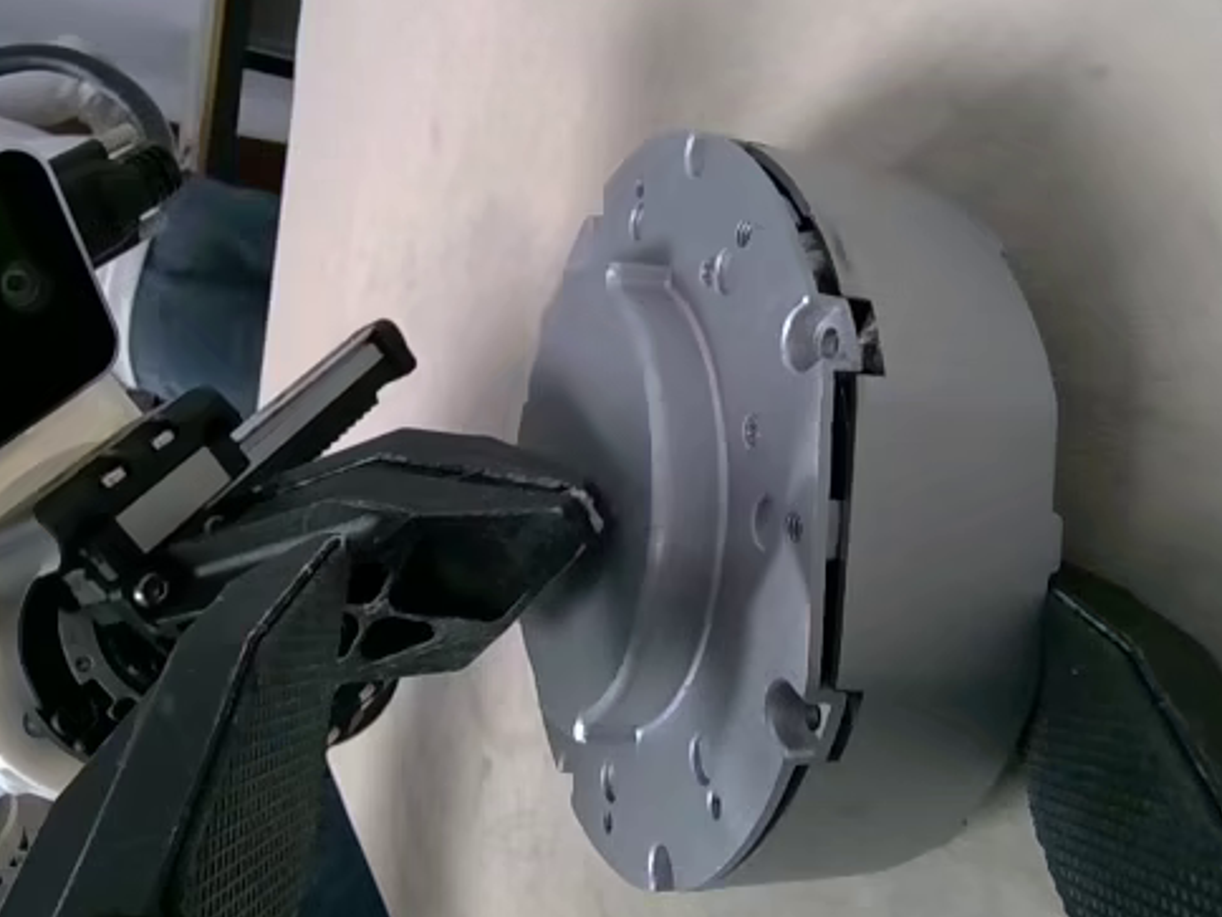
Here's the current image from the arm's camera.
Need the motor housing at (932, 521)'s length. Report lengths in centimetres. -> approx. 7.0 cm
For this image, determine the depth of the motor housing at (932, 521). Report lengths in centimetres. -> approx. 8.5 cm
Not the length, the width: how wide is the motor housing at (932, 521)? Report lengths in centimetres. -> approx. 4.7 cm
